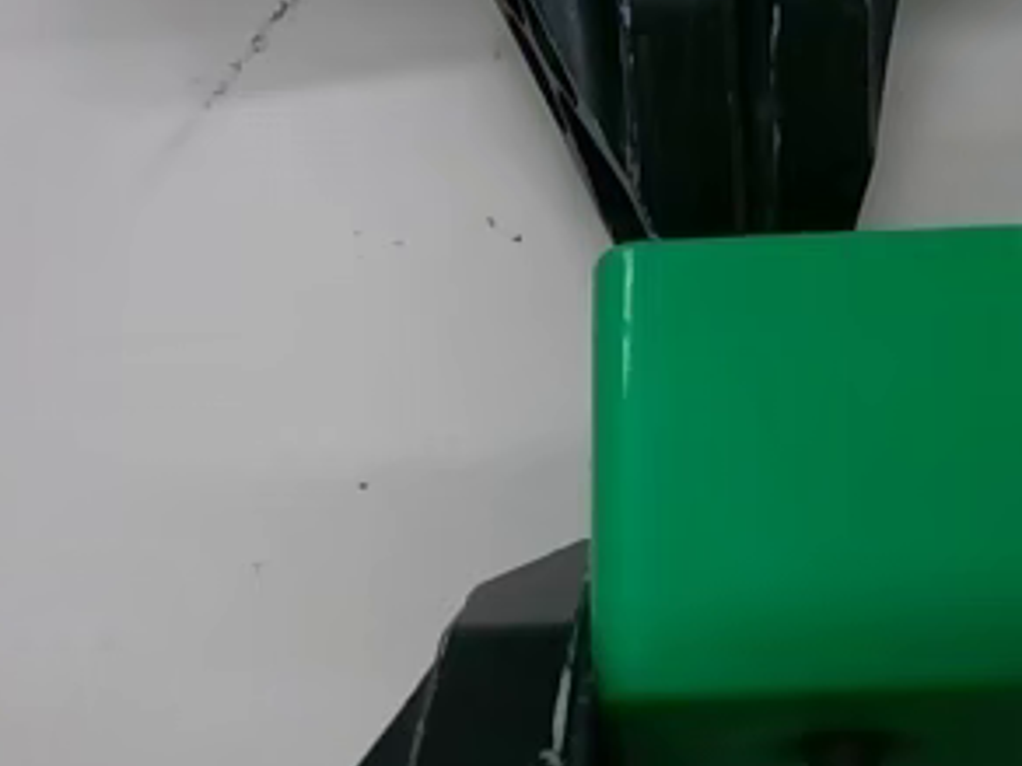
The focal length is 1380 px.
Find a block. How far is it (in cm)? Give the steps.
Pixel: (848, 536)
Opposite edges: (842, 237), (860, 733)
Apparent size = sqrt((860 - 842)^2 + (733 - 237)^2) = 496 px
Real size ≈ 2.9 cm
Depth = focal length * real size / apparent size = 1380 * 2.9 / 496 = 8.1 cm
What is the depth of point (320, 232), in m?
0.112
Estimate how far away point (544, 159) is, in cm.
11.4
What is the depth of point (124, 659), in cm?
9.9
